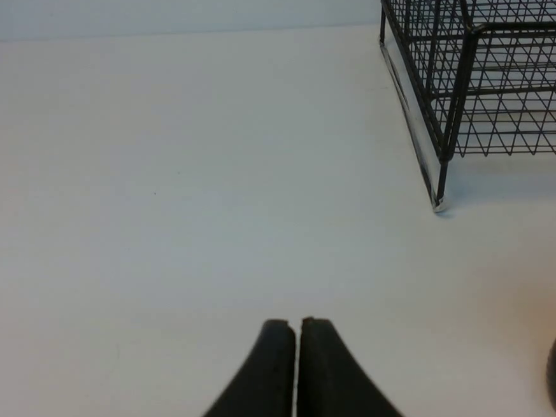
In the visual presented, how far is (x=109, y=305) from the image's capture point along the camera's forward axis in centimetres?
30.9

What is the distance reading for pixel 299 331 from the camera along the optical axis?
0.897 feet

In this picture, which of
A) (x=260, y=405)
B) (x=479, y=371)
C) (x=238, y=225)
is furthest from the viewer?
(x=238, y=225)

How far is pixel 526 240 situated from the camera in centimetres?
33.8

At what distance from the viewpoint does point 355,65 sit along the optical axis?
509 mm

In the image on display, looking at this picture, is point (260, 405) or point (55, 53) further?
point (55, 53)

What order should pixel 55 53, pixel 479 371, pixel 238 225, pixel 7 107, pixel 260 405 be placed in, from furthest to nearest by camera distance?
pixel 55 53, pixel 7 107, pixel 238 225, pixel 479 371, pixel 260 405

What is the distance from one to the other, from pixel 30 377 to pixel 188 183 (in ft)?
0.523

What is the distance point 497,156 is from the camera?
0.401 metres

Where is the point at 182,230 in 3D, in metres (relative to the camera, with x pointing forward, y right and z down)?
(0.353, -0.059, 0.013)

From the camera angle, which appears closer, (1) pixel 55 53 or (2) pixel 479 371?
(2) pixel 479 371

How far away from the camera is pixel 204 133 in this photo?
43.3 cm

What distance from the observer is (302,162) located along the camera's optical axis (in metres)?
0.402

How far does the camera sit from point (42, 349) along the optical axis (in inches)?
11.36

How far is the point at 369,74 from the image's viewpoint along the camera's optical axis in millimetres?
495

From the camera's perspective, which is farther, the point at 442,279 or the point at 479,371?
the point at 442,279

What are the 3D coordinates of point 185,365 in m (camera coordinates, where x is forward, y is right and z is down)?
(0.279, -0.045, 0.077)

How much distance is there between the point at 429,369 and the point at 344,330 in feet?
0.149

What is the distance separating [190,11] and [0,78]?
0.590ft

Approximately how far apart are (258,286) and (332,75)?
0.246 meters

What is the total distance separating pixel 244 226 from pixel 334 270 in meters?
0.065

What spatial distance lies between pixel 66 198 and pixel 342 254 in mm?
184

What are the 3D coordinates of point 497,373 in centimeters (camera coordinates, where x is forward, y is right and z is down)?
(27.1, 10.4, 7.8)
